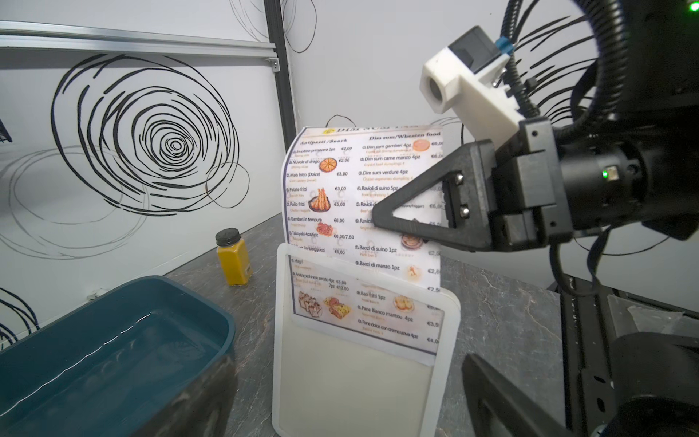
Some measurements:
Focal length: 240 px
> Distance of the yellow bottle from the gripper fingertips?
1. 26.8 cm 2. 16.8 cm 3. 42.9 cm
3
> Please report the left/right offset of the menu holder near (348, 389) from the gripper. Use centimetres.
right 0.1 cm
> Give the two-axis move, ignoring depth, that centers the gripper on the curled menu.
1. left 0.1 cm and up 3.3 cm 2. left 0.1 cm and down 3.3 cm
1
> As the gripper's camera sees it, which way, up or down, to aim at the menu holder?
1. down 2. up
1
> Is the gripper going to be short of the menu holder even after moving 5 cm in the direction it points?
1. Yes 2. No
1
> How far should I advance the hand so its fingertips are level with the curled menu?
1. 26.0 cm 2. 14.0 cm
2
